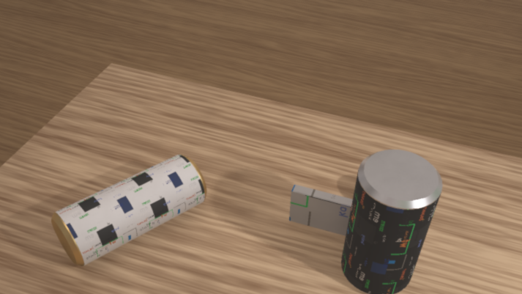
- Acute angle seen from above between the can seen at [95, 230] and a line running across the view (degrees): 38
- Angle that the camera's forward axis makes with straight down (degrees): 49
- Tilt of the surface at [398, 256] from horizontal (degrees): 90
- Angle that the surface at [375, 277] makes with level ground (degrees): 90
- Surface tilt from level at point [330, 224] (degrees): 90
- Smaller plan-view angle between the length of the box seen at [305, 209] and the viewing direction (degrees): 71
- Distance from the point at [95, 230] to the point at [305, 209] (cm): 19.1
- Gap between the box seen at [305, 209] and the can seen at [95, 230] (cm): 8.3
